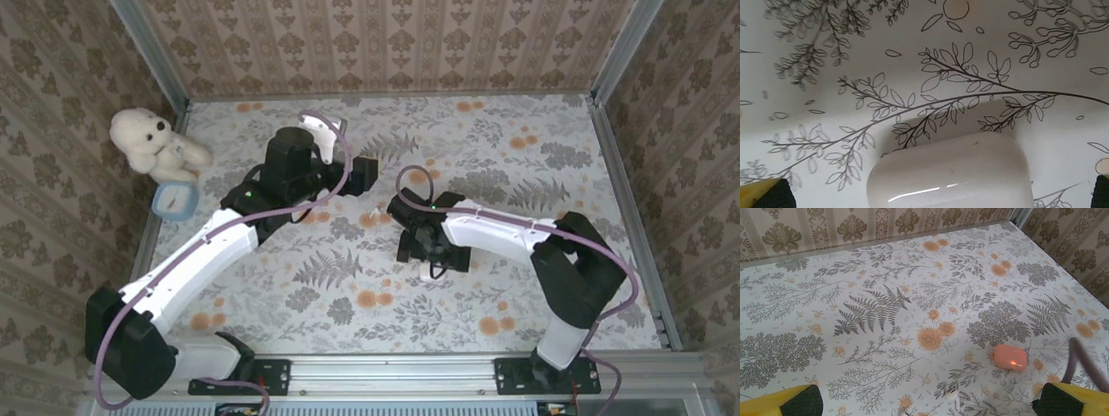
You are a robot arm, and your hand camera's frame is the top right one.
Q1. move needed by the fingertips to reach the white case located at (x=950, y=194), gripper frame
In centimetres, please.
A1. right 0.2, down 1.2, forward 1.0

